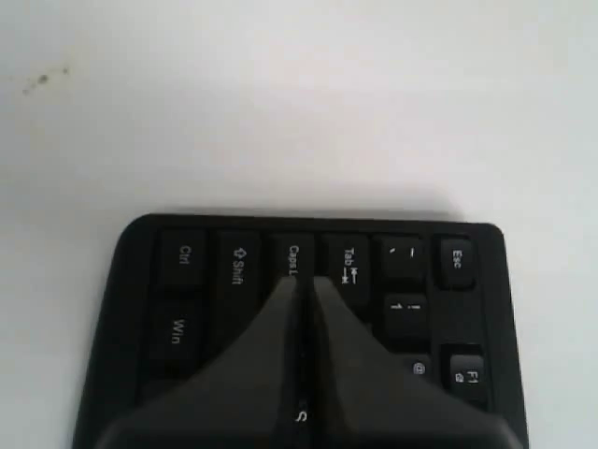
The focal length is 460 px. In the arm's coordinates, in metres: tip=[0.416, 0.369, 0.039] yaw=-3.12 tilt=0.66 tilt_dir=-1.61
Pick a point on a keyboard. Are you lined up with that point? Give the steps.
Keyboard: at (424, 284)
Spot straight below the gripper: (292, 338)
Error right in the image: about 0.044 m
Error up in the image: about 0.018 m
Image right, in the arm's axes = (cos(yaw), sin(yaw)) = (cos(-3.12), sin(-3.12)) = (-1.000, -0.022)
Image up, in the arm's axes = (-sin(yaw), cos(yaw)) = (0.022, -1.000)
Move = error right * image right + error up * image up = 0.044 * (-1.000, -0.022) + 0.018 * (0.022, -1.000) = (-0.044, -0.019) m
New position = tip + move = (0.416, 0.369) + (-0.044, -0.019) = (0.372, 0.350) m
Length of the move = sqrt((-0.044)^2 + (-0.019)^2) = 0.048 m
Lined up (within 0.02 m)? 0.048 >= 0.02, so no
